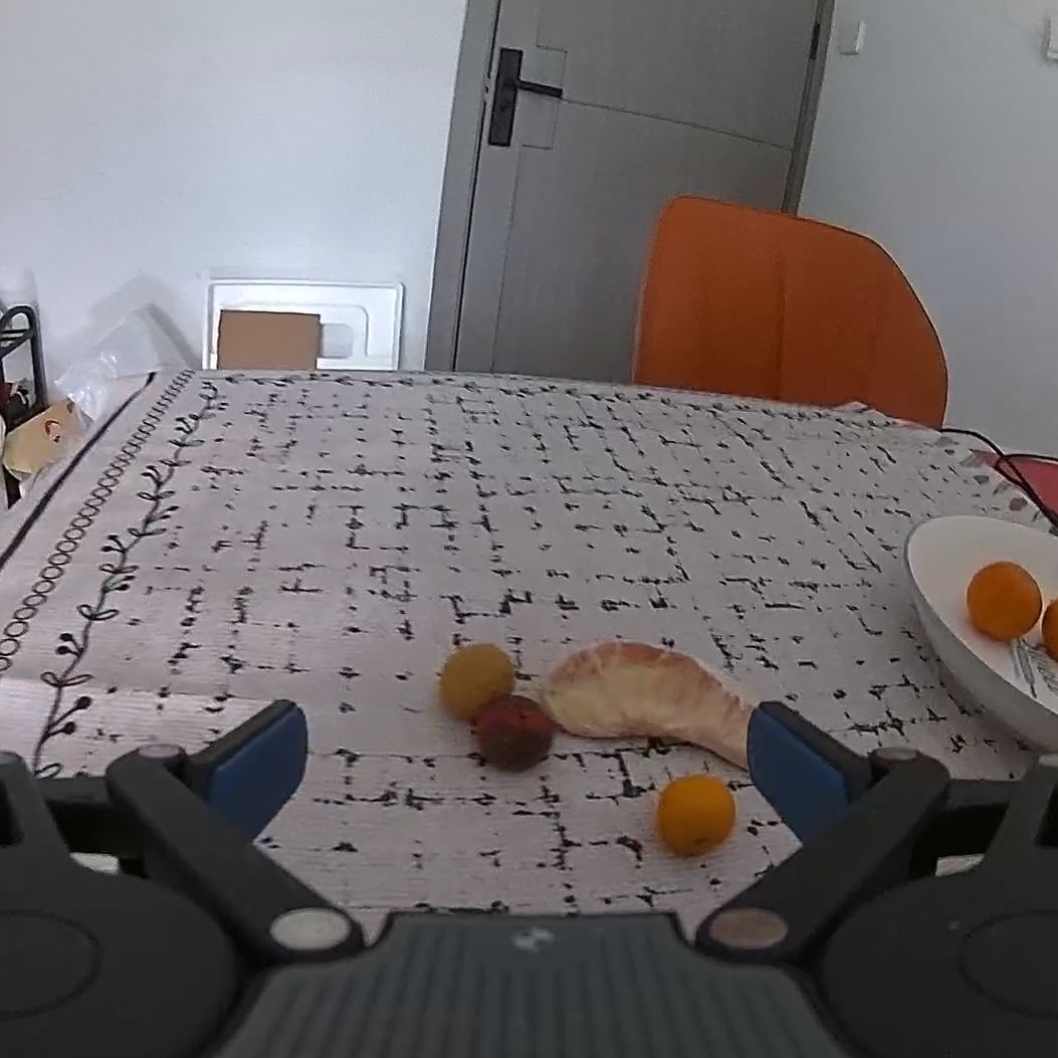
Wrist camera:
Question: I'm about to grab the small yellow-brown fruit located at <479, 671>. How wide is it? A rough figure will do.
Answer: 3 centimeters

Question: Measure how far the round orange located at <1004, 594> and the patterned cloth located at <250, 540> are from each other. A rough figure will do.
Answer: 37 centimeters

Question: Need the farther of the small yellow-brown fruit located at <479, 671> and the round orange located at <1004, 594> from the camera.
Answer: The round orange

